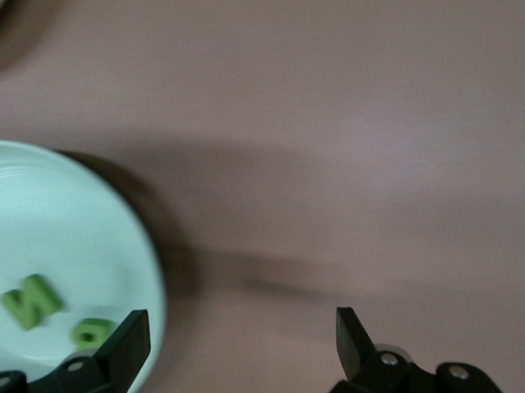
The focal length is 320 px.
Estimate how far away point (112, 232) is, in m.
0.211
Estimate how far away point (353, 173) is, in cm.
20.7
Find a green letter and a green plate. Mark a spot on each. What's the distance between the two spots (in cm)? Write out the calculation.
Green letter: pixel (92, 332), depth ≈ 21.6 cm
Green plate: pixel (70, 231), depth ≈ 21.3 cm
Difference across the image ≈ 7.1 cm
Depth difference = 21.6 − 21.3 = 0.3 cm
Total distance = √(difference across the image² + depth difference²) = √(7.1² + 0.3²) = 7.1 cm
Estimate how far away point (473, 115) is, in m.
0.200
